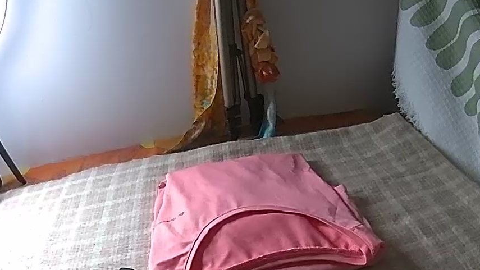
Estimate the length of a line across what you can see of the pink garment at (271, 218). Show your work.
Actual span ≈ 23.8 cm
Edge pixels: (150, 250), (349, 198)
Apparent span = √((349 - 150)² + (250 - 198)²) = 206 px
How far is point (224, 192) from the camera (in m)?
0.405
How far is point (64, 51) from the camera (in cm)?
47.7
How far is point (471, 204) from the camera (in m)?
0.409
